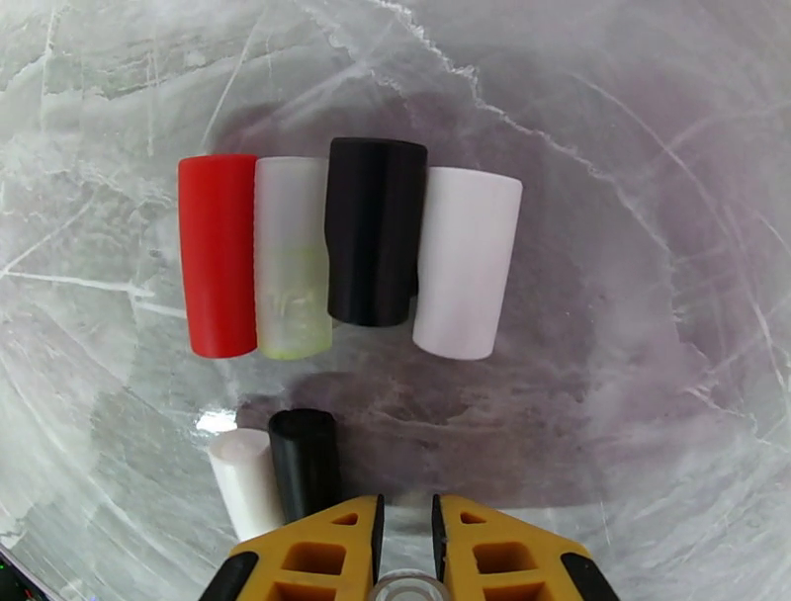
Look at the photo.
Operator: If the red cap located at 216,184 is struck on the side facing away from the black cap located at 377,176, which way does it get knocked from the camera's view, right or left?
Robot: right
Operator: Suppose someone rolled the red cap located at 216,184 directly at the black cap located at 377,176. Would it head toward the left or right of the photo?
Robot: right
